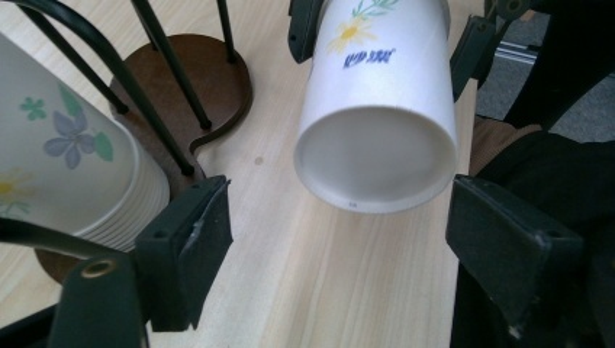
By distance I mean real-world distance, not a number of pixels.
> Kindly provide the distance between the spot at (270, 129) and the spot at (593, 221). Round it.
25 centimeters.
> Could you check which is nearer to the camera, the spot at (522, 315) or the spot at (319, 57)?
The spot at (522, 315).
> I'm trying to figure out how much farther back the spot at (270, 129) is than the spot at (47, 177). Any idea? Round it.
12 centimeters.
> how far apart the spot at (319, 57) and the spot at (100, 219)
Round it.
13 centimeters.
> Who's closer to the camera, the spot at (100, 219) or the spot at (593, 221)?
The spot at (100, 219).
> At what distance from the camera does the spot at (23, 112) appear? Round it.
10 centimeters.
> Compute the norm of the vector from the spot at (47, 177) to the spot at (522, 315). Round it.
16 centimeters.
